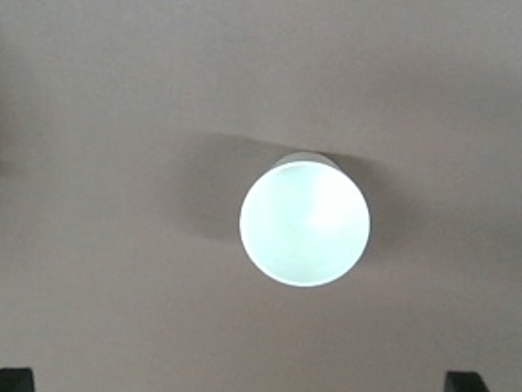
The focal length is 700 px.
- Would you mind estimating how wide the cup at column 304, row 220 is?
(A) 0.141 m
(B) 0.488 m
(C) 0.076 m
(D) 0.263 m
- (C)
